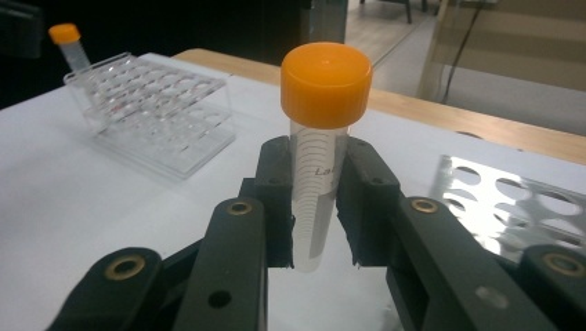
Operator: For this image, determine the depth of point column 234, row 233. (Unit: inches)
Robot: 2.5 in
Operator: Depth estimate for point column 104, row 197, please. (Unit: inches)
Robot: 10.9 in
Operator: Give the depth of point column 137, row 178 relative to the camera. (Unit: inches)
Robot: 11.7 in
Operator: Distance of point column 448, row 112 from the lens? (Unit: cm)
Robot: 41.9 cm
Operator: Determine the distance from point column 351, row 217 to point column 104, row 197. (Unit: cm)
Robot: 27.2 cm
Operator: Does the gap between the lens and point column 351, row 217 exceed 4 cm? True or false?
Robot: true
